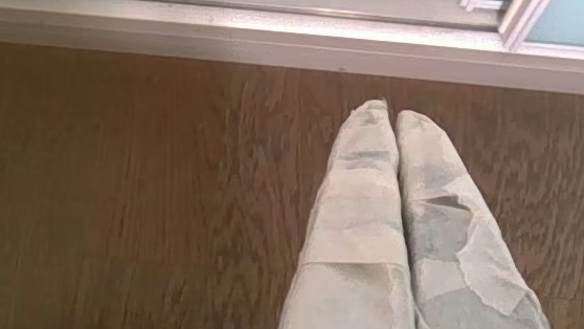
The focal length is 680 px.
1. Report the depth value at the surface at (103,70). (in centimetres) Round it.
Looks like 73 cm.
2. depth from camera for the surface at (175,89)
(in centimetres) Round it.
Approximately 72 cm.
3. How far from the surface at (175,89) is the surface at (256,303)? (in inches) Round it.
About 9 in, straight-line.
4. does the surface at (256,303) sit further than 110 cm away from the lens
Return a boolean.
False
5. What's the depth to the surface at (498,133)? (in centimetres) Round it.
Somewhere near 70 cm.
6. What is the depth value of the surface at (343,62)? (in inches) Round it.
28 in, roughly.
